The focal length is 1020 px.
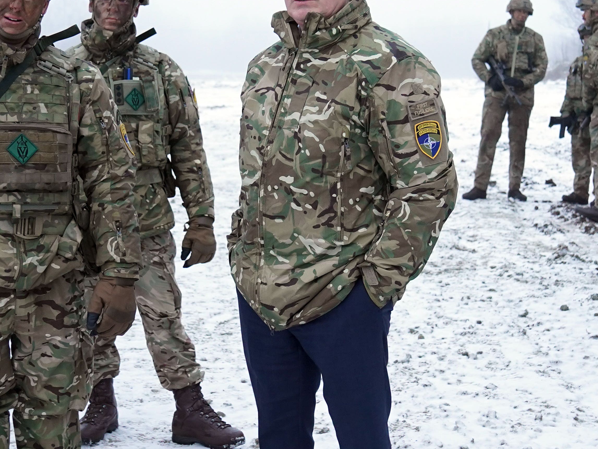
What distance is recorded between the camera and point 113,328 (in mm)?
3435

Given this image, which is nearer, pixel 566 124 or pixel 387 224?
pixel 387 224

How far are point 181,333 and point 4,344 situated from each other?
5.29 feet

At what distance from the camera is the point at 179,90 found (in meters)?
4.68

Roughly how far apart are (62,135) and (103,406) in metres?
1.96

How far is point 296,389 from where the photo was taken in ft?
10.5

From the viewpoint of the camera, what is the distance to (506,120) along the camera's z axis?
19.4m

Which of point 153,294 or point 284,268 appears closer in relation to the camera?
point 284,268

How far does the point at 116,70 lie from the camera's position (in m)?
4.61

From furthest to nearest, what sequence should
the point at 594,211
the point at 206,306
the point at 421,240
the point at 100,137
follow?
the point at 594,211 → the point at 206,306 → the point at 100,137 → the point at 421,240

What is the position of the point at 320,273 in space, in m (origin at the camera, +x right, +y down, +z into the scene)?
(0.06, 0.14, 2.96)

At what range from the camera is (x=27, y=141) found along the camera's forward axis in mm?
3222

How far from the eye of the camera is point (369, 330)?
3.00 metres

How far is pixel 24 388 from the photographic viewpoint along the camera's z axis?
11.0 ft

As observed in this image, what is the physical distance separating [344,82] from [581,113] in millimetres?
8297

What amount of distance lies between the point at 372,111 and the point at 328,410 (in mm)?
920

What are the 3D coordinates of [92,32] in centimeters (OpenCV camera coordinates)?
(-94, -88, 461)

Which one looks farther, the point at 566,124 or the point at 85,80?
the point at 566,124

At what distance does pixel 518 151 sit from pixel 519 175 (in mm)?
262

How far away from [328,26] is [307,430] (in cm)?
126

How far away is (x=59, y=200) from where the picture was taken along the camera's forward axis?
10.9ft

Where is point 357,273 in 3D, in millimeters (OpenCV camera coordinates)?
(166, 141, 2979)

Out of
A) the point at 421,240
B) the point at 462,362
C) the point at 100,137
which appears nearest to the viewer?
the point at 421,240
